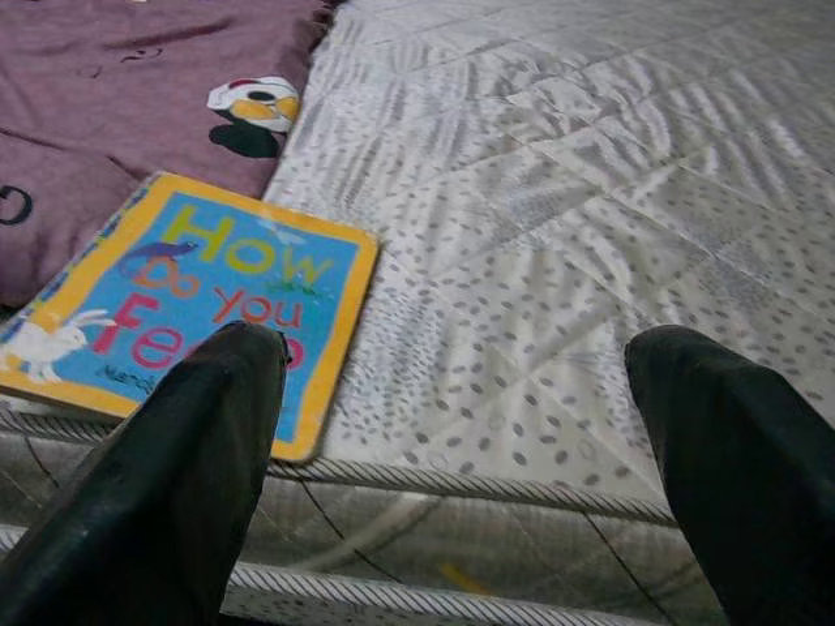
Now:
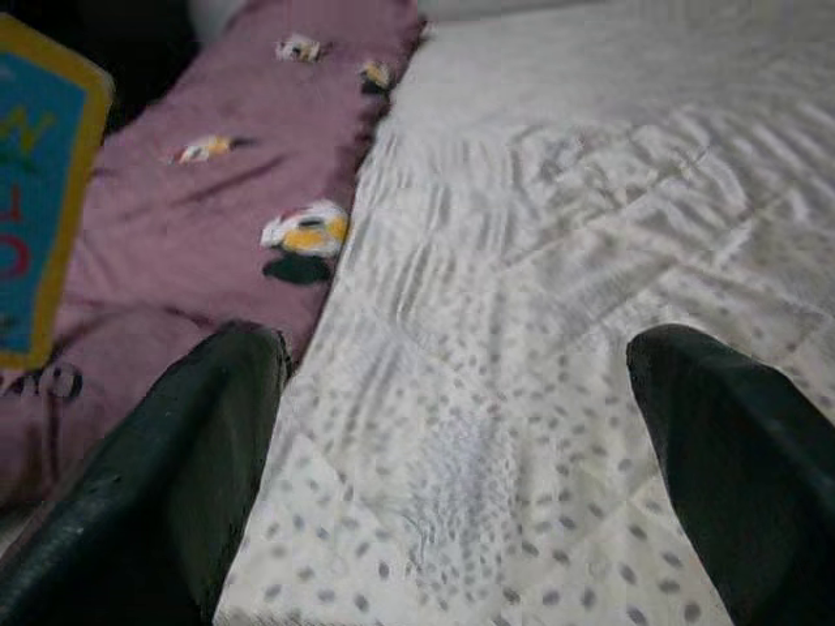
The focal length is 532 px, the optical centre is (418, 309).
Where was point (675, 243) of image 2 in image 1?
[604, 175]
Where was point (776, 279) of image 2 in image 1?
[679, 219]
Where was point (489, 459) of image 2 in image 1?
[416, 333]
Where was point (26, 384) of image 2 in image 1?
out of view
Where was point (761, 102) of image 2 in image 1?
[702, 61]
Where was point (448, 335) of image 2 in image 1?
[389, 225]
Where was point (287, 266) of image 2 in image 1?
[235, 135]
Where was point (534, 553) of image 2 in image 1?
[445, 408]
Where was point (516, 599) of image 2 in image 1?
[425, 440]
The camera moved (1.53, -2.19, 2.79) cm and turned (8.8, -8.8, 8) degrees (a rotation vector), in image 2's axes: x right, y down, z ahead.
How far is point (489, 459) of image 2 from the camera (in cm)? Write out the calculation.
Same point in image 1: (416, 333)
Lens distortion: small
Without the rotation = (416, 333) rotated by (-8.8, 8.8, -8) degrees = (508, 411)
Parallax in y = 411 − 459 = -48 px
Pixels from centre = 411 − 309 = 102 px
Depth = (focal length × move down − pixels from centre × move ahead) ÷ parallax = (532 × (-2.19) − 102 × 2.79) ÷ (-48) = (-1165.08 − 284.58) ÷ (-48) = -1449.66 ÷ (-48) = 30.2 cm
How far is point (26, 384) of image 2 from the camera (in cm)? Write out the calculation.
Same point in image 1: out of view, so can't triangulate
Estimated depth ≈ 31.7 cm
